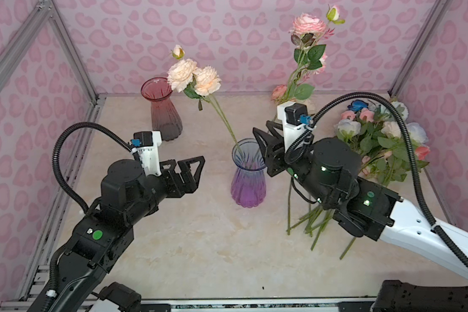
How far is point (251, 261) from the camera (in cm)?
83.8
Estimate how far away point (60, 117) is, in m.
1.068
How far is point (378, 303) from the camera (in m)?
0.662
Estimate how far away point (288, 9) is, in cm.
99.9
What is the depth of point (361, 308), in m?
0.761
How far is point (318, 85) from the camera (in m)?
1.259
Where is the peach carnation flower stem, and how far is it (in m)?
(198, 83), 0.705 m
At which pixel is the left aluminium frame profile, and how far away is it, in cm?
(46, 12), 90.7 cm
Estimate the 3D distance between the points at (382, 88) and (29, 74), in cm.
123.6
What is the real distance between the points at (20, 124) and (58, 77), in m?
0.231
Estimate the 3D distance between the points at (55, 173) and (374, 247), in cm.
80.5
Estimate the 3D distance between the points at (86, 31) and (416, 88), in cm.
117.5
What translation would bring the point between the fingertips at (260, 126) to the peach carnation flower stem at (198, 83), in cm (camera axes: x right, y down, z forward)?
-13.4, -9.5, 3.7
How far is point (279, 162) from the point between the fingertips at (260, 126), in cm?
10.7
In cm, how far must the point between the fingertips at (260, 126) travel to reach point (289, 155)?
13.9
